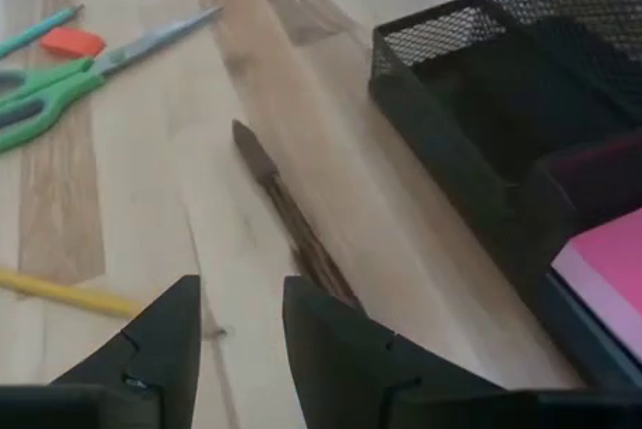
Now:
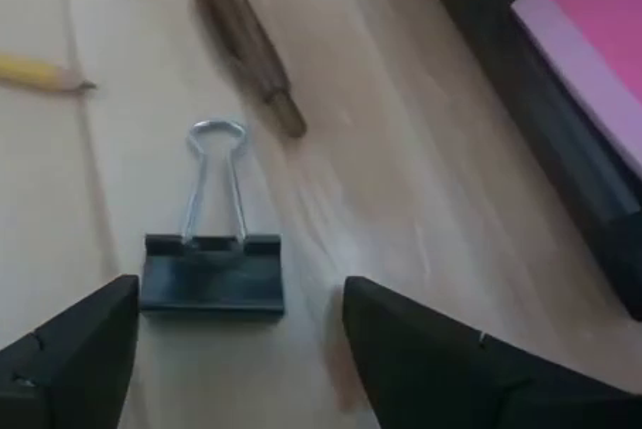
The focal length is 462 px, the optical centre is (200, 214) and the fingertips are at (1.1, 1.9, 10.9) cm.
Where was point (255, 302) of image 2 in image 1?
out of view
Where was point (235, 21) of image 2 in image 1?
[318, 265]
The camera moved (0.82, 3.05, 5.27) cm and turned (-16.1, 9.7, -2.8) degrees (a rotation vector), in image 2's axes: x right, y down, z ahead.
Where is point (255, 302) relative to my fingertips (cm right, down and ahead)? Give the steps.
Match in image 1: out of view, so can't triangulate
Depth ≈ 10.5 cm
Right of the camera = (x - centre x) × depth / focal length = (255 - 200) × 10.5 / 462 = 1.2 cm
Down from the camera = (y - centre y) × depth / focal length = (302 - 214) × 10.5 / 462 = 2.0 cm
Offset = (right, down, depth) - fingertips = (1.2, 2.0, 10.5) - (1.1, 1.9, 10.9) = (0.1, 0.1, -0.4) cm
Between the fingers? yes
